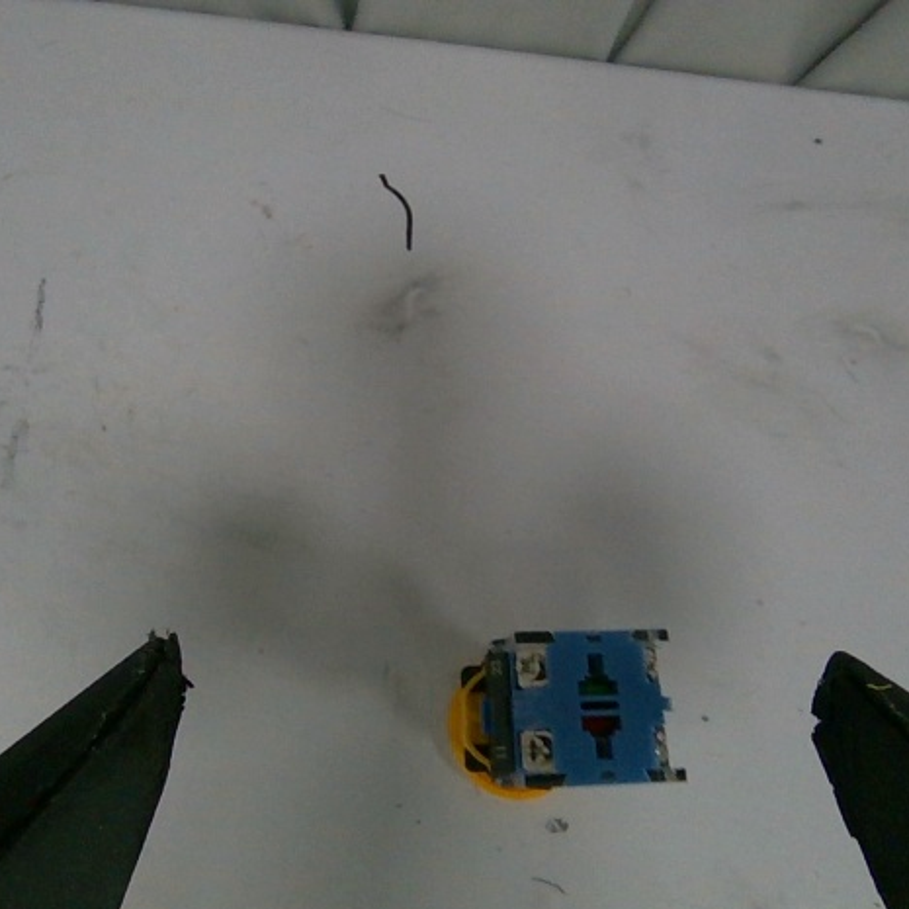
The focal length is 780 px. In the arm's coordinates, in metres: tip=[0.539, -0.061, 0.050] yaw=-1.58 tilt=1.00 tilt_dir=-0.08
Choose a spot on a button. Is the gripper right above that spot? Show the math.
Button: pixel (577, 708)
Going straight down, the gripper lands at: (389, 762)
Error right in the image ≈ 0.028 m
Error up in the image ≈ 0.002 m
Image right, in the arm's axes = (cos(yaw), sin(yaw)) = (cos(-1.58), sin(-1.58)) = (-0.009, -1.000)
Image up, in the arm's axes = (-sin(yaw), cos(yaw)) = (1.000, -0.009)
Move = error right × image right + error up × image up = 0.028 × (-0.009, -1.000) + 0.002 × (1.000, -0.009) = (0.002, -0.028) m
Target = tip + move = (0.539, -0.061) + (0.002, -0.028) = (0.541, -0.089) m
Distance to move = √(0.002² + (-0.028)²) = 0.028 m
Lined up (within 0.02 m)? 0.028 ≥ 0.02, so no
